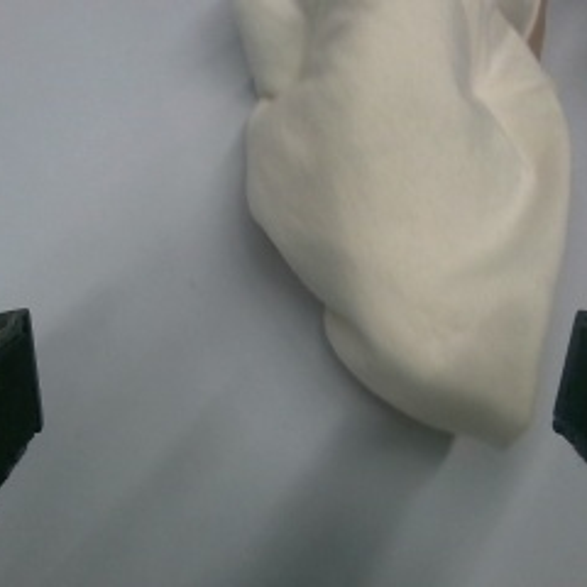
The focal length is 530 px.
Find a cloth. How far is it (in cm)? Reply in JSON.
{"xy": [414, 209], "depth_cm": 12.3}
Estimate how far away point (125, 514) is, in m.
0.12
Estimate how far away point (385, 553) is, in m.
0.12
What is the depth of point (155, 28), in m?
0.21
